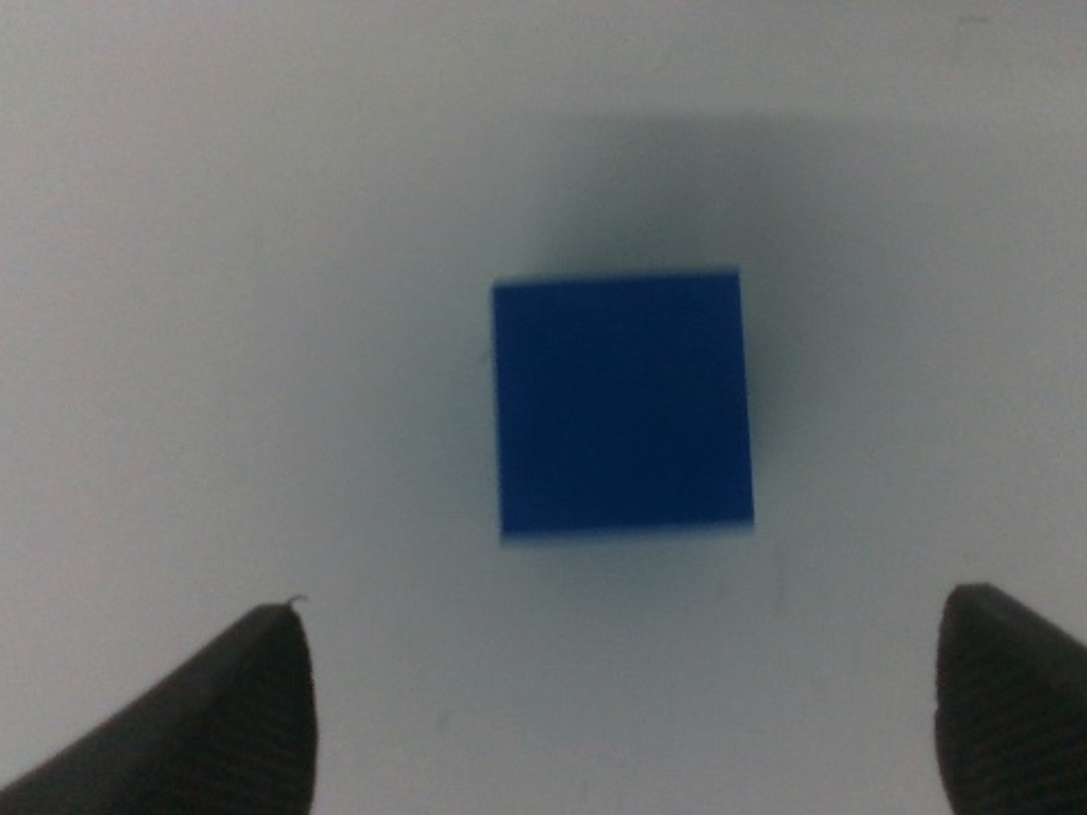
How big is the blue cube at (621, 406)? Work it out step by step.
True size ≈ 5.0 cm
Edge pixels: (614, 276), (628, 529)
Size in the image = √((628 - 614)² + (529 - 276)²) = 253 px
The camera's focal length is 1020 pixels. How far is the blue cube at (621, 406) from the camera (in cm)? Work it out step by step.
Depth = focal length · true size / size in the image = 1020 · 5.0 / 253 = 20.2 cm
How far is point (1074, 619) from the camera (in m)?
0.251
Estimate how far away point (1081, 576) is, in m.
0.251
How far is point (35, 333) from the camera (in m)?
0.251
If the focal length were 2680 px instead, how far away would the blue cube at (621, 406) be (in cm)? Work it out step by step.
Depth = focal length · true size / size in the image = 2680 · 5.0 / 253 = 53.0 cm
